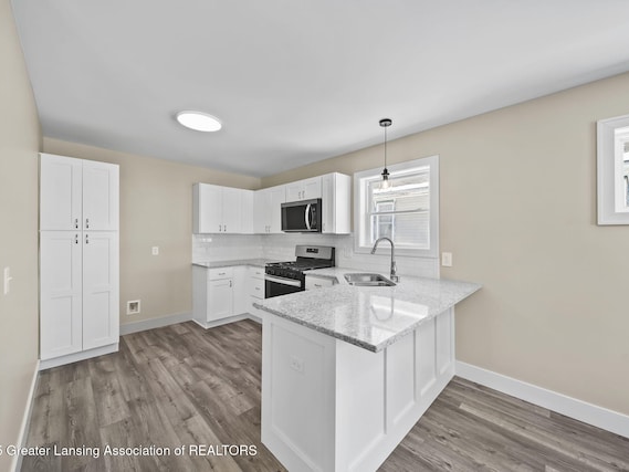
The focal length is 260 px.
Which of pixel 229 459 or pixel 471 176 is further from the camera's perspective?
pixel 471 176

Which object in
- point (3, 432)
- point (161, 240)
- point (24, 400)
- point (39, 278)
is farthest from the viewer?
point (161, 240)

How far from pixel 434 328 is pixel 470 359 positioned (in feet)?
2.21

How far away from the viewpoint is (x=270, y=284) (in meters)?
3.61

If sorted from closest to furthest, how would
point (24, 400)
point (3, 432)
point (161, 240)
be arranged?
point (3, 432) → point (24, 400) → point (161, 240)

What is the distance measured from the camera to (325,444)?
132 centimetres

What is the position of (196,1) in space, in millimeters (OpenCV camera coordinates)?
(-570, -1137, 1309)

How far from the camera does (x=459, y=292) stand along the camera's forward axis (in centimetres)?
202

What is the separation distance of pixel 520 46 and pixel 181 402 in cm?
344

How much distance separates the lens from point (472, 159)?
2414 millimetres

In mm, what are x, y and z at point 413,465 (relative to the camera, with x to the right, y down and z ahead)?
(592, 1360, 1542)

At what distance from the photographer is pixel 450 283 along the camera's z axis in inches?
93.9

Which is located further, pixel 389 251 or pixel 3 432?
pixel 389 251

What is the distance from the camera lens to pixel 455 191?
2.52 m

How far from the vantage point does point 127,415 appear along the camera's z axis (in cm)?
204

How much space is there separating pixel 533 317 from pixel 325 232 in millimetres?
2205

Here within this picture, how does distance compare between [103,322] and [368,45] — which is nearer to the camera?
[368,45]

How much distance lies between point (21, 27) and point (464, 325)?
12.2 feet

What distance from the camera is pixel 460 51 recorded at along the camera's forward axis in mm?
1600

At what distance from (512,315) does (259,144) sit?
10.4 ft

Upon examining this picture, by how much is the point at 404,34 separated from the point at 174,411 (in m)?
3.00

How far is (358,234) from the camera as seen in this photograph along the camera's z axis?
340 centimetres

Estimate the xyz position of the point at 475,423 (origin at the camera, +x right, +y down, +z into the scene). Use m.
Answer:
(1.17, 1.35, 1.86)
